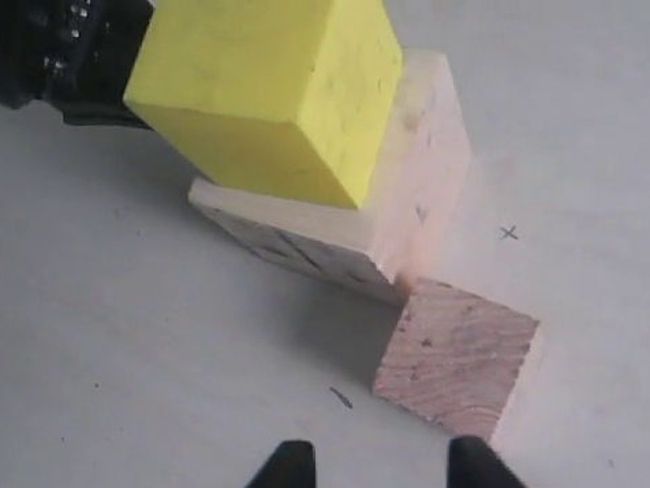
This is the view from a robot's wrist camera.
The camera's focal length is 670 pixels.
Quick check: width of the small wood cube at (459, 351) in centimetres?
4.8

Can you see whether the bright yellow cube at (271, 92) or the small wood cube at (459, 351) is farther from the camera?
small wood cube

Find the distance between the small wood cube at (459, 351) and the bright yellow cube at (271, 92). Use centimetres.
11.4

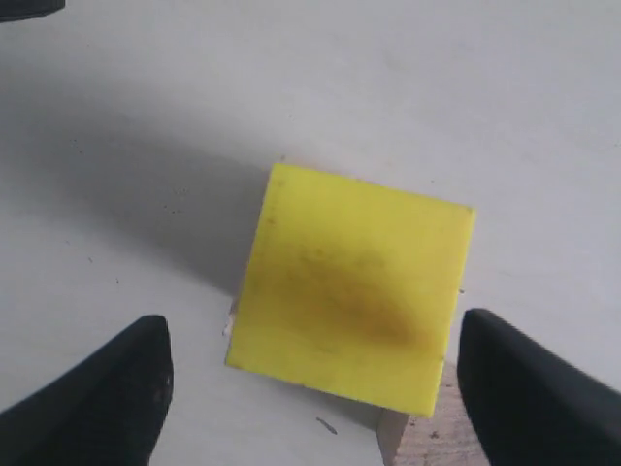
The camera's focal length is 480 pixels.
Quick check: width of the bright yellow cube in centimetres?
5.9

